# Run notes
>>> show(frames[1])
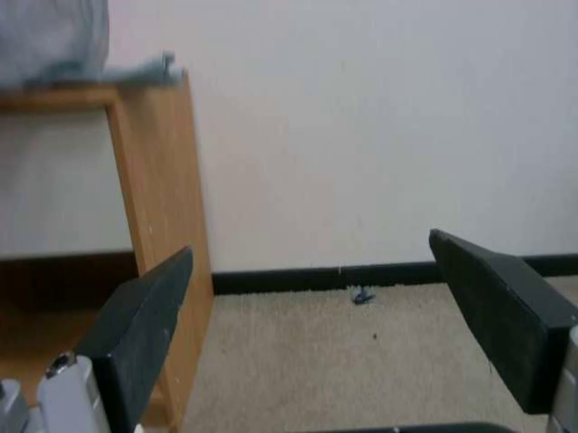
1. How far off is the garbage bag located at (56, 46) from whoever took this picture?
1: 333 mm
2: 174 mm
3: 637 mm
1
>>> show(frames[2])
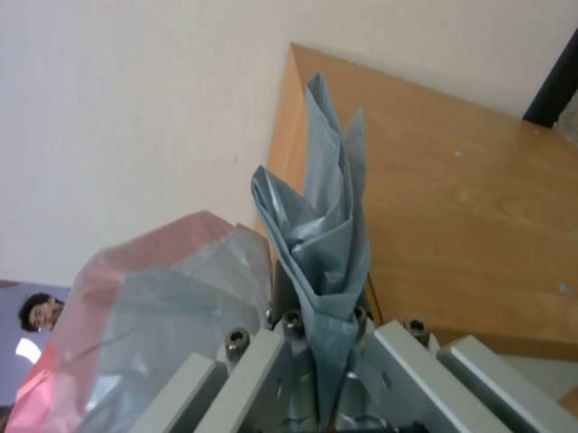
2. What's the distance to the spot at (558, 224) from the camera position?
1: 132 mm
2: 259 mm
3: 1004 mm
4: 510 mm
2
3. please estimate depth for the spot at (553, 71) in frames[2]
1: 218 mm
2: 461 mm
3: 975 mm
2
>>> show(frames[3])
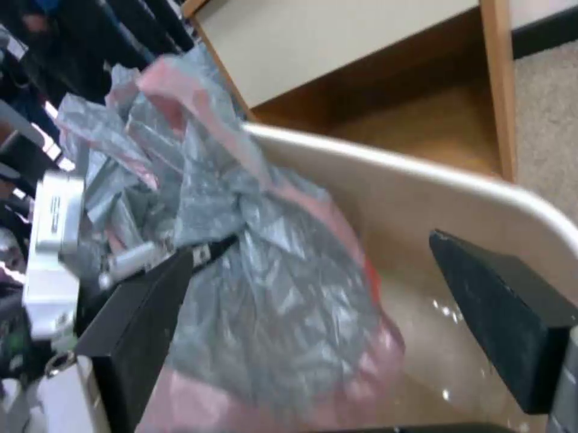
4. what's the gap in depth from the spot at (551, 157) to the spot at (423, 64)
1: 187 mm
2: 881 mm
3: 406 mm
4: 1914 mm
1
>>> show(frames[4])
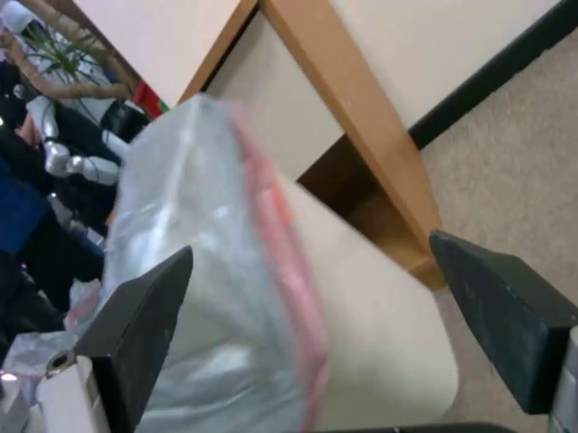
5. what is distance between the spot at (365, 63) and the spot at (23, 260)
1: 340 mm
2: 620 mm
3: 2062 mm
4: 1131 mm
3
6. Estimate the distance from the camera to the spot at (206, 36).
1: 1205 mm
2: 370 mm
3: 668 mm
3
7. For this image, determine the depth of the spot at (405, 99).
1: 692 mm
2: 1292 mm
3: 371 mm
1
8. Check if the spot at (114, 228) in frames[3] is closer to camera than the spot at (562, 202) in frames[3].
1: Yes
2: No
2
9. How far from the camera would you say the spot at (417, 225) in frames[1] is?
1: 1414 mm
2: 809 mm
2
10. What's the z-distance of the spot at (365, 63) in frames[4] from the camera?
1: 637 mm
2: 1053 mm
1
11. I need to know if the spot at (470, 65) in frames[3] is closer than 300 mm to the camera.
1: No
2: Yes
1
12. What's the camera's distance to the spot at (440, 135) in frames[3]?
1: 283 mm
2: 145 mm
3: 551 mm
3
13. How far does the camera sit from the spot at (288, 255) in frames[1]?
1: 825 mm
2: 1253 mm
1
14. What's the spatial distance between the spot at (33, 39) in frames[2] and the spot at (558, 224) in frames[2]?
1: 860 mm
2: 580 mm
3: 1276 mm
2
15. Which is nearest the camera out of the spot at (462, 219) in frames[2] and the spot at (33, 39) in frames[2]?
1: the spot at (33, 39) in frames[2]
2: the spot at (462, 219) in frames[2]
2
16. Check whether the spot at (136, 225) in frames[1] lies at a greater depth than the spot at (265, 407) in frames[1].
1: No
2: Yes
1
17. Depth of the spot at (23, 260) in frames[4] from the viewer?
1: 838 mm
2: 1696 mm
2
